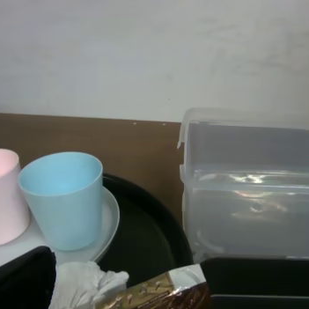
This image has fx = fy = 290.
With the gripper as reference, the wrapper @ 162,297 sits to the left.
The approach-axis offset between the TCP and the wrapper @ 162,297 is 2.6 inches.
